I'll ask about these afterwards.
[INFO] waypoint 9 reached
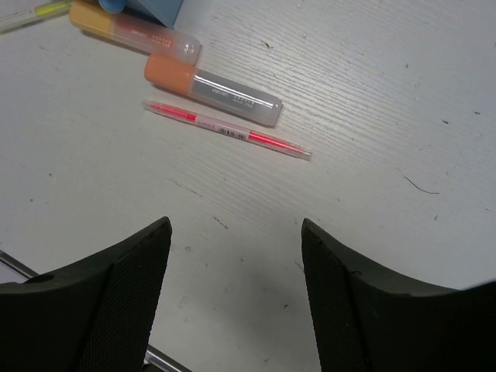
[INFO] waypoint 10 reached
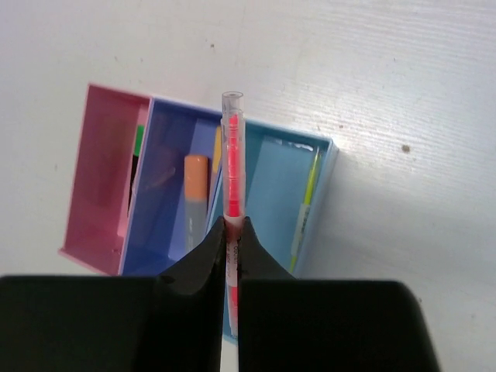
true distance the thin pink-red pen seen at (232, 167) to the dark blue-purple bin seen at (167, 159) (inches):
7
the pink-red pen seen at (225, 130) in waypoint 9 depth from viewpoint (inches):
10
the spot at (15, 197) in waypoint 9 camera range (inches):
12
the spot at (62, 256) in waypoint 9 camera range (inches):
12
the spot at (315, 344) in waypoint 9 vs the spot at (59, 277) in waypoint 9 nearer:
spot at (59, 277) in waypoint 9
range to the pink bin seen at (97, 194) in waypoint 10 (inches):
12
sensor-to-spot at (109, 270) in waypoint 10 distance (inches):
12
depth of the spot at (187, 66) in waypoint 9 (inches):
10
